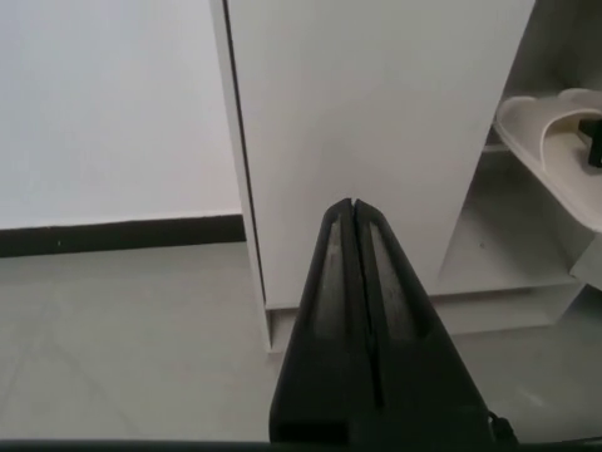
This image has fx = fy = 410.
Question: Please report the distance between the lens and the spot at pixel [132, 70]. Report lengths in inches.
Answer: Approx. 21.8in

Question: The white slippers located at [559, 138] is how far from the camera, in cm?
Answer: Approx. 38.6cm

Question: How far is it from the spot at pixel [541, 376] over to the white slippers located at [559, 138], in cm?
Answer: Approx. 38.9cm

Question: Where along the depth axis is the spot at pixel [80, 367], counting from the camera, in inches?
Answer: Approx. 24.2in

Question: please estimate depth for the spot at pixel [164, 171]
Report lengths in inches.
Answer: Approx. 26.0in

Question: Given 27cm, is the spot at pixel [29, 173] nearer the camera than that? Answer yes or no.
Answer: No

